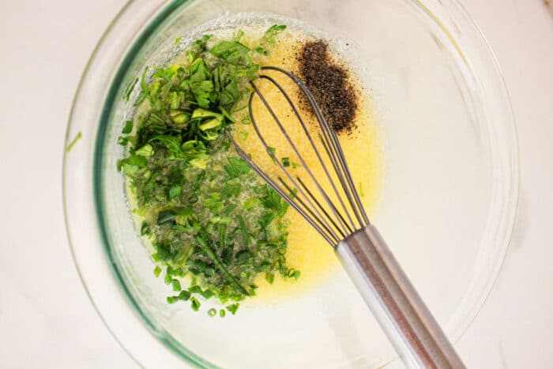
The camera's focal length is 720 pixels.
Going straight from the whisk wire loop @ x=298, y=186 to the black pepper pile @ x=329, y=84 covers seventy-four millimetres.
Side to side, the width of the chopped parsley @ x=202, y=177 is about eighty-two millimetres.
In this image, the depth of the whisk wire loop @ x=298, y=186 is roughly three hundred forty millimetres.
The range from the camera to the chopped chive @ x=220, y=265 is three hundred sixty-nine millimetres.
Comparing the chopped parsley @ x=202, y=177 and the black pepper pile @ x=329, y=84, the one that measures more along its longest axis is the chopped parsley.
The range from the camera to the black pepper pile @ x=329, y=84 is three hundred eighty-eight millimetres.
